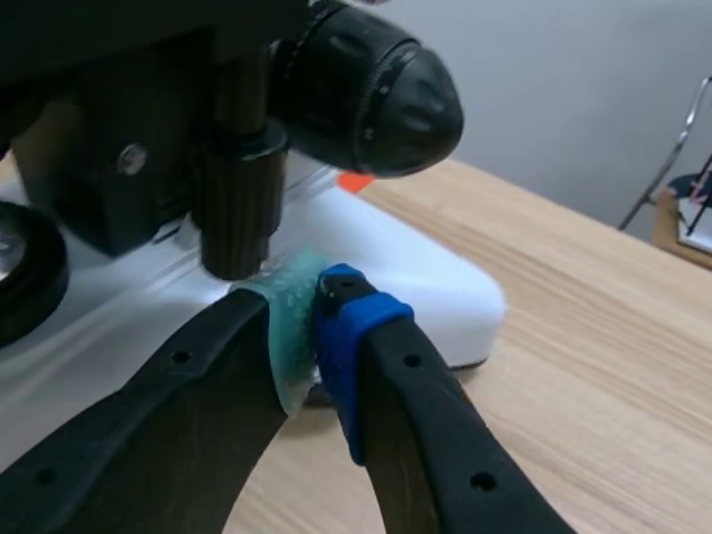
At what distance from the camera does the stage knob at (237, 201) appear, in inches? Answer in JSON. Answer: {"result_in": 6.5}
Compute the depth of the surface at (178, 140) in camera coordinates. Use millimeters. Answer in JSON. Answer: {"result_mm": 202}
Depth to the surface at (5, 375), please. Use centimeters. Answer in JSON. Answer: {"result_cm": 17.2}
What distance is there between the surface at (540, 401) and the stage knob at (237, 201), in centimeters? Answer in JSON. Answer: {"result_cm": 18.4}
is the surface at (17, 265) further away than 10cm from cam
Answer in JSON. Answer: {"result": true}
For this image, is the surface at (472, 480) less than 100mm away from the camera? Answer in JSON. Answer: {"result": true}
